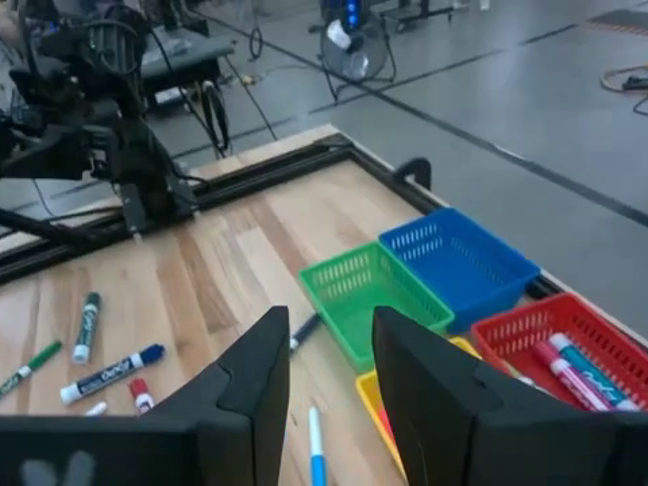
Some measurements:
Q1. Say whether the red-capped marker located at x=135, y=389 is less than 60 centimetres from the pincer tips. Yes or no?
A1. yes

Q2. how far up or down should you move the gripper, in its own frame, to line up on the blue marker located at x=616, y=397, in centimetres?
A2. It's 20.3 centimetres down.

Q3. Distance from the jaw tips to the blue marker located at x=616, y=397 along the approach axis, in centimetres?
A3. 21.5 centimetres from the fingertips.

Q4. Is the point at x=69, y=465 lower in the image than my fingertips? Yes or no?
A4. Yes.

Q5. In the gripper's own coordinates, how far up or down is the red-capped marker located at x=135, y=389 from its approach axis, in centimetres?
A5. You'd move 26.1 centimetres down.

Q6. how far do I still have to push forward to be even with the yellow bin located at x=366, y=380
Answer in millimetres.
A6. Something like 230 millimetres.

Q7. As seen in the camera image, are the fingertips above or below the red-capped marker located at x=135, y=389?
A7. In the camera image, the fingertips are above the red-capped marker located at x=135, y=389.

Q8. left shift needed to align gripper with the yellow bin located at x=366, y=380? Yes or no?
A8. no

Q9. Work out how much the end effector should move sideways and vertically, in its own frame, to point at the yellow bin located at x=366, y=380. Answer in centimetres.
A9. The gripper should go 5.9 centimetres right and 19.5 centimetres down.

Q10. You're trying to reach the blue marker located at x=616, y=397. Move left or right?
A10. Hmm, right.

